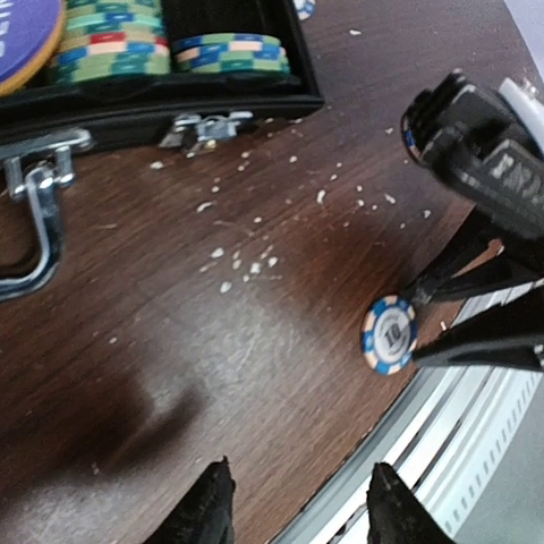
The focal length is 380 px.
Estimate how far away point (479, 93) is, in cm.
7.7
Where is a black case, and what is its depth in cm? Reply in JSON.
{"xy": [126, 112], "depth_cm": 9.1}
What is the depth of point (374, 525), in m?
0.083
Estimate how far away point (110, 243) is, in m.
0.120
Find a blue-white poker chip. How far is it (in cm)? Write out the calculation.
Location: (391, 325)
Opposite edges: (389, 296), (389, 374)
Apparent span = 374 - 296 = 78 px
True span ~ 4.1 cm
Depth = focal length * true span / apparent span = 380 * 4.1 / 78 = 20.0 cm
